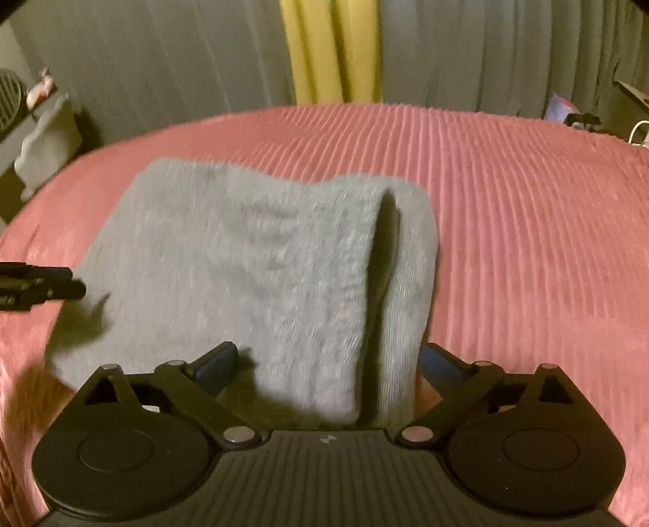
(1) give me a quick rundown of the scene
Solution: A folded grey knit cloth lies on a pinkish-red ribbed cover, with black gripper parts in the foreground. Behind it hang grey curtains with a yellow section. A few partly visible items sit at the left and right edges.
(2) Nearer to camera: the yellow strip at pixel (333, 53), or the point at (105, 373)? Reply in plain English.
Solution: Closer: the point at (105, 373)
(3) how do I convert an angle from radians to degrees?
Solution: Multiply the radians by 180 and divide by pi.
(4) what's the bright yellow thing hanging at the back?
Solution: A yellow curtain panel
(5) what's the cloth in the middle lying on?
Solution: A pinkish-red ribbed cover, likely on a bed
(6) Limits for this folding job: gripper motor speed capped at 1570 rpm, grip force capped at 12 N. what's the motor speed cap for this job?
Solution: 1570 rpm
